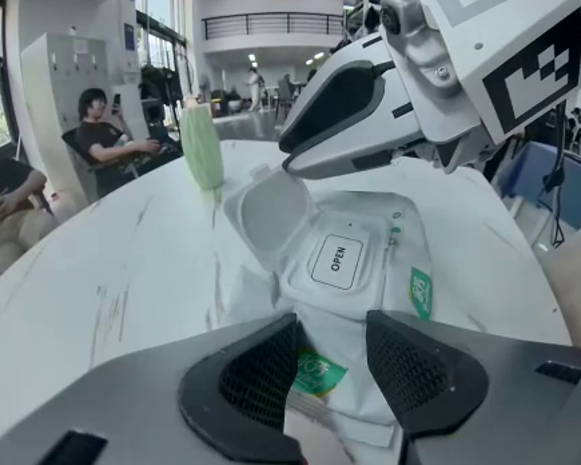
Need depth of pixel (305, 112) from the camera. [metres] 0.142 m.
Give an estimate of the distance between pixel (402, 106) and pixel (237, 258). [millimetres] 182 mm.
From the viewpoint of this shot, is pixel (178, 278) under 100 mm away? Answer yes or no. No.
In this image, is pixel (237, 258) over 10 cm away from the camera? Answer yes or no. Yes.
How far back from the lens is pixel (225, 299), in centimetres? 16.0 cm.
